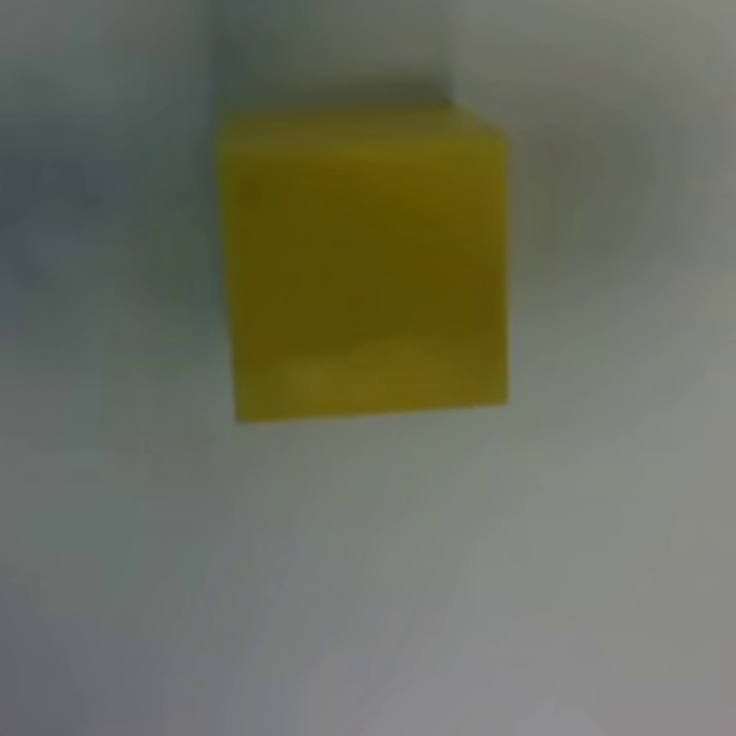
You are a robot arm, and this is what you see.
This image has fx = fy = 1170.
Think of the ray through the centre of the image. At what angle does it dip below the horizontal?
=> 70 deg
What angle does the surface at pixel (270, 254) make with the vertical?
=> 87 deg
